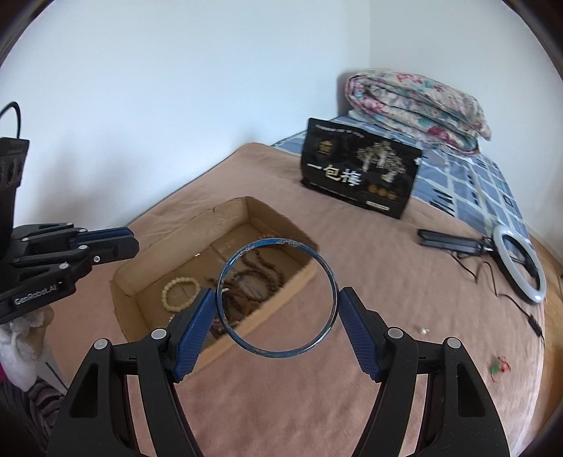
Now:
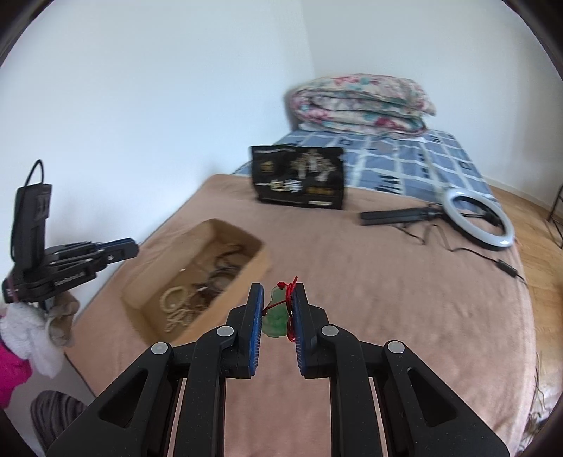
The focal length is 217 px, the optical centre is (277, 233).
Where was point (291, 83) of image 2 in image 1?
[347, 68]
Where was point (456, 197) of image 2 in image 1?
[504, 235]
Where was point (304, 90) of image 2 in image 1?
[362, 76]
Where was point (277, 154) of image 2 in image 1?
[343, 135]
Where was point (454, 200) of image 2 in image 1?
[502, 239]
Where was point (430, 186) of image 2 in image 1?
[481, 216]
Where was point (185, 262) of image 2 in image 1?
[202, 245]
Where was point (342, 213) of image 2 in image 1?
[399, 223]
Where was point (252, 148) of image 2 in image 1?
[311, 120]
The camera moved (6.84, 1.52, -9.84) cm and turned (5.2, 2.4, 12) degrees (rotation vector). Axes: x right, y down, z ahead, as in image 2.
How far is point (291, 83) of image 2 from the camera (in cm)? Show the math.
Same point in image 1: (347, 68)
Lens distortion: too large to triangulate
Depth by eye ≈ 103.8 cm
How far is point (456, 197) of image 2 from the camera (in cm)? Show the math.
Same point in image 1: (504, 235)
Lens distortion: too large to triangulate
Depth by eye ≈ 46.2 cm
